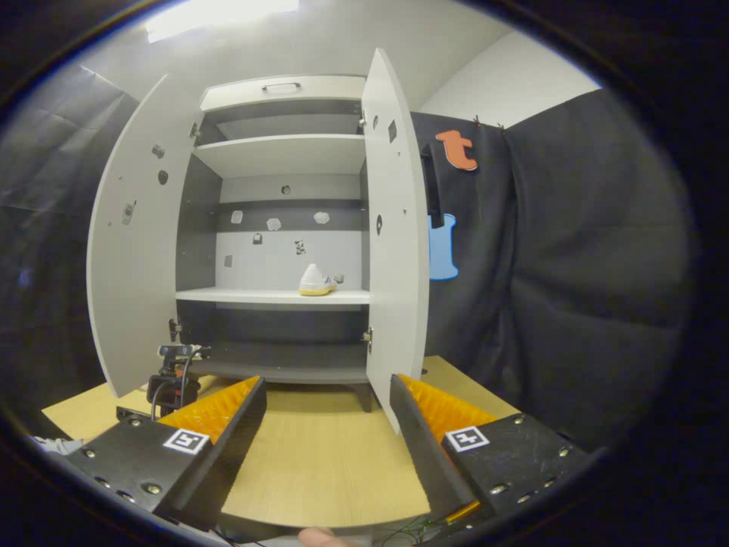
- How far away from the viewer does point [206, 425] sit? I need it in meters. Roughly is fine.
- 0.07m
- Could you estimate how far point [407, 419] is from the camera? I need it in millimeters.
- 108mm
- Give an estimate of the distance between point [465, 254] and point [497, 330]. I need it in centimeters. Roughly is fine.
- 46cm
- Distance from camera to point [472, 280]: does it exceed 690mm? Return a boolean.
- True
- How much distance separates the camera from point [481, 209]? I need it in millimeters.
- 1003mm
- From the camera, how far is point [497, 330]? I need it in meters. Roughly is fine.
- 1.05m
